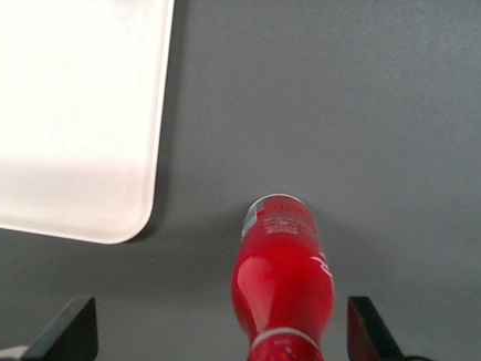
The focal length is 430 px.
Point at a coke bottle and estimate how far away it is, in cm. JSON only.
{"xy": [280, 319], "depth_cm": 16.5}
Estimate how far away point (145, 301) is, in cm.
33.5
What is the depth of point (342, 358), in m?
0.335
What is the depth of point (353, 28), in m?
0.300
